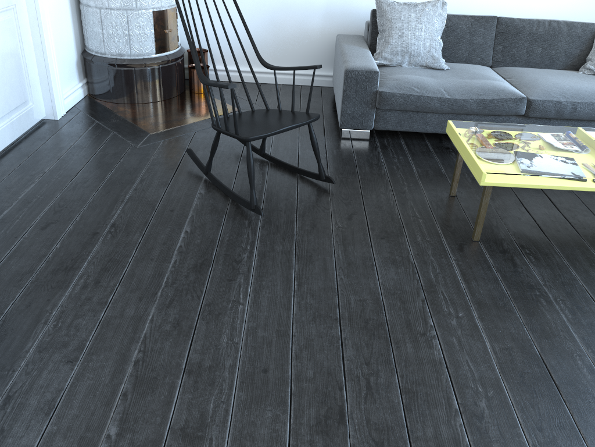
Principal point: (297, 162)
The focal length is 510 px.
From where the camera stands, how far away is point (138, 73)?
372cm

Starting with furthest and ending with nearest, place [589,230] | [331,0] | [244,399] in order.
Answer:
[331,0], [589,230], [244,399]

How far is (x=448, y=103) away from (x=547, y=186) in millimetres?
1171

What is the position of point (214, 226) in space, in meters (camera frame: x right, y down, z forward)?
(-0.39, 0.30, 2.41)

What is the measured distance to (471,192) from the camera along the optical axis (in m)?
2.83

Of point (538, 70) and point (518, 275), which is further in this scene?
point (538, 70)

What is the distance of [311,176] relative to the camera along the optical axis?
9.38ft

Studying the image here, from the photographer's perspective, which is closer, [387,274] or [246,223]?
[387,274]

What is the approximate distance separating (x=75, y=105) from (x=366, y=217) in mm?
2393

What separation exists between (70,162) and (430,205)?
6.62ft

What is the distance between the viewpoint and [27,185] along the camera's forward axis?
2.66m

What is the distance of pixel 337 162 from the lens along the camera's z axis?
310 centimetres

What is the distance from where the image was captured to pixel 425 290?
2.07m

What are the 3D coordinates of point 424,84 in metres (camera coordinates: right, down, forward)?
(0.83, -0.51, 3.33)

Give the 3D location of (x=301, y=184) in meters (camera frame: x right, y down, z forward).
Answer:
(0.02, 0.12, 2.82)

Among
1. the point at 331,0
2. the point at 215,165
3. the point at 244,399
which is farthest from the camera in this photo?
the point at 331,0

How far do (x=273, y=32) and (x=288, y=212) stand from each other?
7.09ft

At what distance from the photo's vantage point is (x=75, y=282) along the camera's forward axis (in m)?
2.01

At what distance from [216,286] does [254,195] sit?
0.57 m

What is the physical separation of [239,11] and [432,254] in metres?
1.64

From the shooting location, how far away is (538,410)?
1.59m

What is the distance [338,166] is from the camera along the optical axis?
10.0 ft

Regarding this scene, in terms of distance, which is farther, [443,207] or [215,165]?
[215,165]
